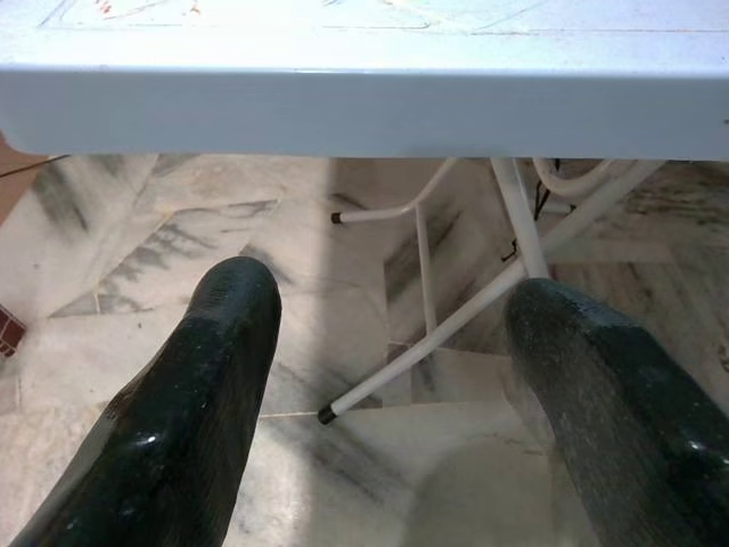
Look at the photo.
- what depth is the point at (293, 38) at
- 189 mm
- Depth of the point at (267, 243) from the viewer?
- 1042 mm
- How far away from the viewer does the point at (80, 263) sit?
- 1007 mm
